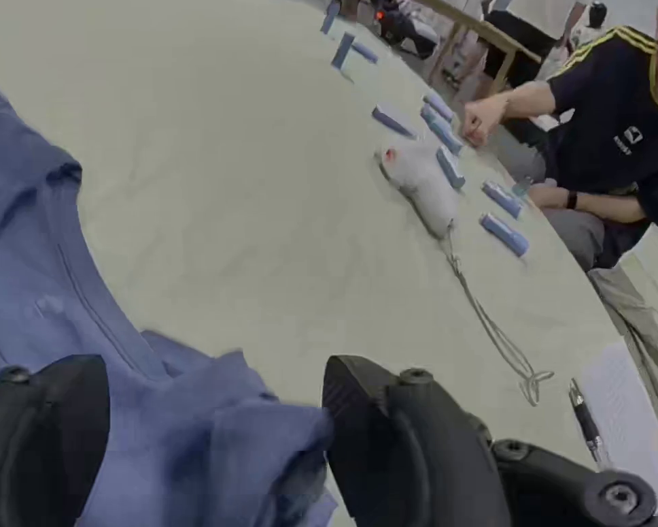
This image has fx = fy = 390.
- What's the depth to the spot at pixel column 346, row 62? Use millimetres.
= 639
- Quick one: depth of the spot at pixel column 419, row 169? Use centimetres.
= 39.9
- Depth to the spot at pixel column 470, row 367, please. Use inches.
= 11.3
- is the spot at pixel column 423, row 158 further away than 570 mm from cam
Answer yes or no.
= No
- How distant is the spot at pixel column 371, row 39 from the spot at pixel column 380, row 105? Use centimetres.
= 49.9
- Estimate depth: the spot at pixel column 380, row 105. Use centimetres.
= 51.7
